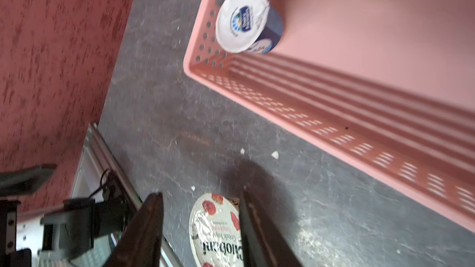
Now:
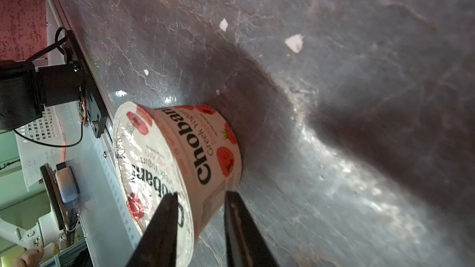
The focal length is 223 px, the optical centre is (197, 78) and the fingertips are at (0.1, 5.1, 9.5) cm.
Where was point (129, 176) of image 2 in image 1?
[202, 251]
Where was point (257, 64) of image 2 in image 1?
[262, 167]
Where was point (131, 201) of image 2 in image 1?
out of view
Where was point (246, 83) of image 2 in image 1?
[259, 178]
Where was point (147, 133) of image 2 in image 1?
[215, 212]
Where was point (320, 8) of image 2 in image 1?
[280, 140]
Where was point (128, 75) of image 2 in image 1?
[175, 194]
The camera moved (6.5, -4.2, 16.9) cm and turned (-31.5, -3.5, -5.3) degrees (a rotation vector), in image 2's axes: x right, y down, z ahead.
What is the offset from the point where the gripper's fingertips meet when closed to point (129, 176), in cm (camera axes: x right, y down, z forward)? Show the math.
In image 1: (202, 251)
Lens distortion: small
Without the rotation = (202, 251) rotated by (31.5, 3.5, 5.3) degrees = (206, 103)
Disparity in x = 206 − 129 = 77 px
Pixels from centre = 206 − 197 = 9 px
Depth = (focal length × move right − pixels from centre × move ahead) ÷ disparity = (223 × 6.5 − 9 × 16.9) ÷ 77 = (1449.5 − 152.1) ÷ 77 = 1297.4 ÷ 77 = 16.8 cm
Right of the camera ≈ -5.1 cm
Down from the camera ≈ 6.9 cm
From the fingertips = (right, down, depth) − fingertips = (-5.1, 6.9, 16.8) − (0.1, 5.1, 9.5) = (-5.2, 1.8, 7.3) cm
Would the fingertips close on that exact spot? no
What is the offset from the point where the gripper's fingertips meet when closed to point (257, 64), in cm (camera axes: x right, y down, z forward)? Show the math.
In image 1: (262, 167)
Lens distortion: small, but non-square pixels can throw off triangulation
Depth ≈ 13.1 cm
Right of the camera = (x − centre x) × depth ÷ focal length = (257 − 197) × 13.1 ÷ 223 = 3.5 cm
Down from the camera = (y − centre y) × depth ÷ focal length = (64 − 78) × 13.1 ÷ 223 = -0.8 cm
From the fingertips = (right, down, depth) − fingertips = (3.5, -0.8, 13.1) − (0.1, 5.1, 9.5) = (3.4, -5.9, 3.6) cm
Would the fingertips close on that exact spot? no
